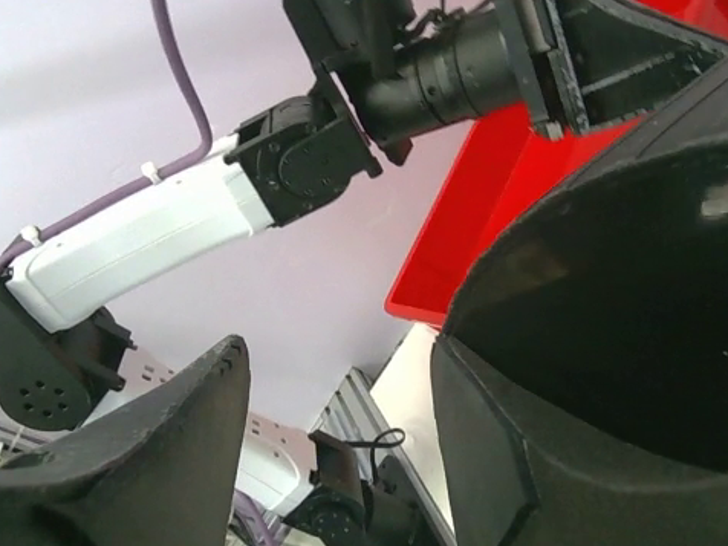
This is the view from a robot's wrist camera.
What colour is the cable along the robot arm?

Purple

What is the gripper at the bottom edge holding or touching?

Its right finger appears to be touching the rim of a dark, rounded object.

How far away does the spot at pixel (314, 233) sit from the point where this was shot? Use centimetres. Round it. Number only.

81

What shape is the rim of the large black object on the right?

Curved and rounded

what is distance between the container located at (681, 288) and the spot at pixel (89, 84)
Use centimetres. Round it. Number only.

70

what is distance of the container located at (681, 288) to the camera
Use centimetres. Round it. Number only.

12

